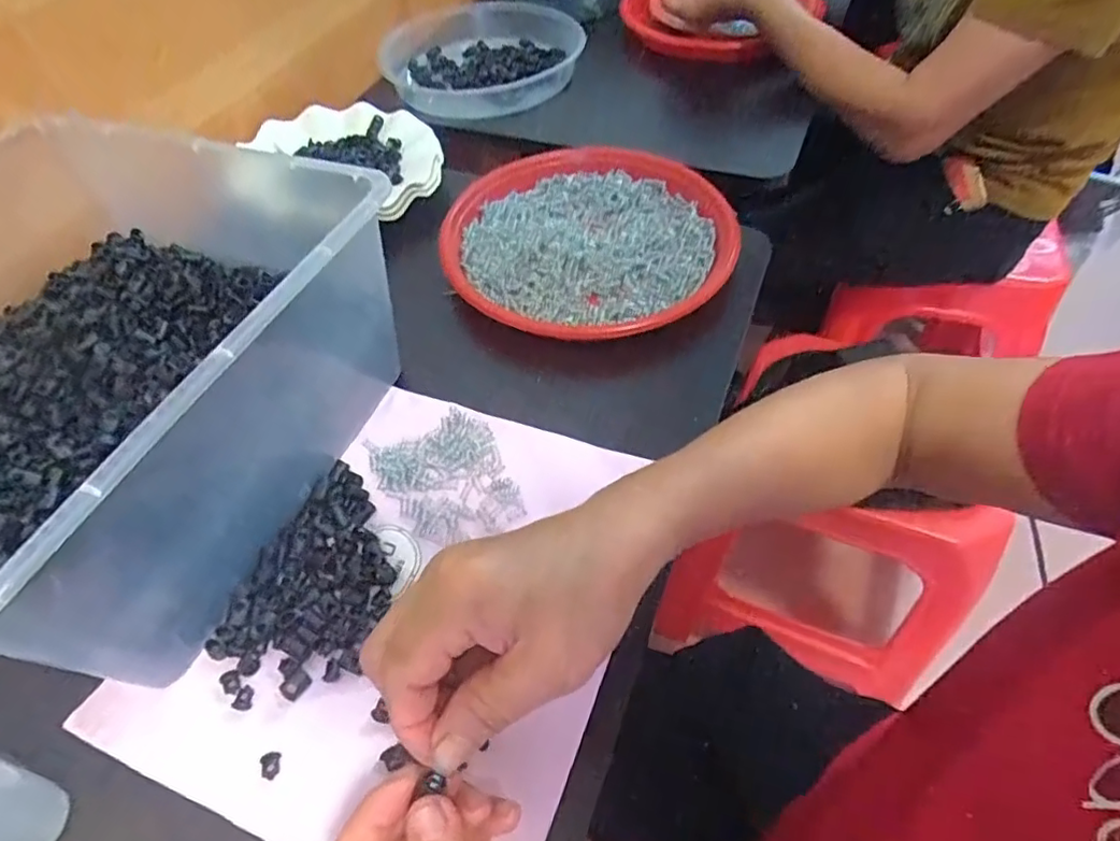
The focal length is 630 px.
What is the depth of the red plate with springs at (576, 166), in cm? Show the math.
Opposite edges: (437, 243), (741, 243)
Actual size ≈ 25.3 cm
Size in the image = 741 - 437 = 304 px
Depth = focal length × actual size / size in the image = 630 × 25.3 / 304 = 52.4 cm
